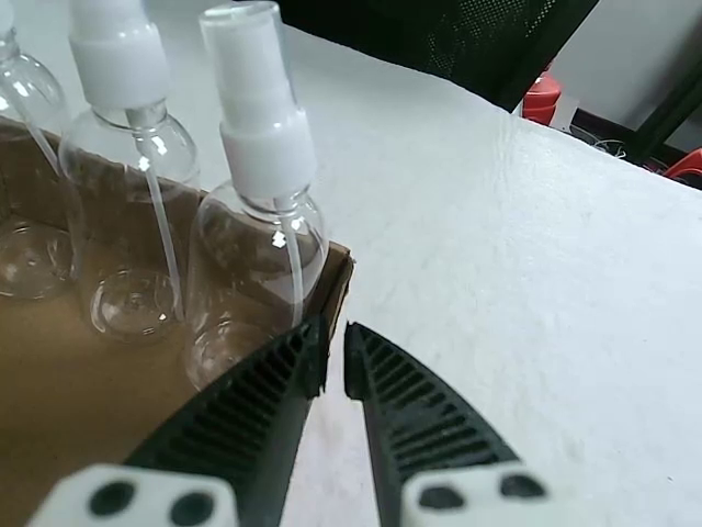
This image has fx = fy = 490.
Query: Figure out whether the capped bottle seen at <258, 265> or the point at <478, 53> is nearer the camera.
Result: The capped bottle seen at <258, 265>
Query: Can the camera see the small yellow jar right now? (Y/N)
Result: N
